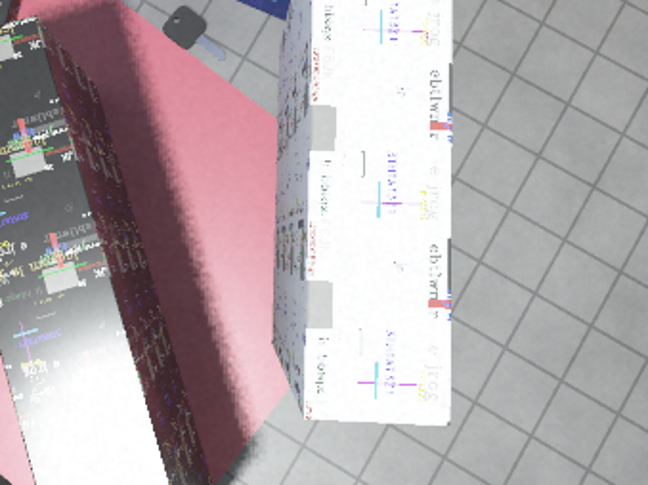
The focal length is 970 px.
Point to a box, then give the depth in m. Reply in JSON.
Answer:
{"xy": [367, 167], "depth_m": 0.374}

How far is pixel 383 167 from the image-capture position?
1.229 ft

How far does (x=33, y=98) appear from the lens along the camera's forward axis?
0.432 meters

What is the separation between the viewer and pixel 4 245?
43.1cm

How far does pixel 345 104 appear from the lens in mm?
373

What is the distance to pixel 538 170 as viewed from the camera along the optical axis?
67.0 cm

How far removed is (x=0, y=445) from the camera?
63.6 cm

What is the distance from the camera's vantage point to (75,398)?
1.424 feet
